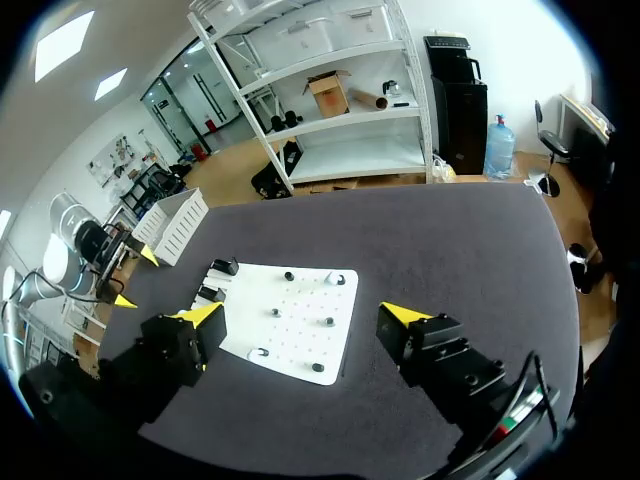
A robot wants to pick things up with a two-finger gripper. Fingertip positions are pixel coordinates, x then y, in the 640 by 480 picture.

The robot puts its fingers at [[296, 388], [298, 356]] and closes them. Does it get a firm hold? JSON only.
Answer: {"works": false, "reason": "misses"}

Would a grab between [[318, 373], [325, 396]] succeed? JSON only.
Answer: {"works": false, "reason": "misses"}

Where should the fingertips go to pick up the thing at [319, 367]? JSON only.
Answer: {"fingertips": [[317, 379], [320, 354]]}

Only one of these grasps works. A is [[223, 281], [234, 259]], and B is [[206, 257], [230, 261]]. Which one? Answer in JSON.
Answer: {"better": "A", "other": "slips"}

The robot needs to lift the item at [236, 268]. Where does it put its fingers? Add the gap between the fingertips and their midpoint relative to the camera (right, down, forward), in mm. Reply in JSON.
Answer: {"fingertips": [[230, 285], [239, 256]], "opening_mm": 63, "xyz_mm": [-133, 67, 366]}

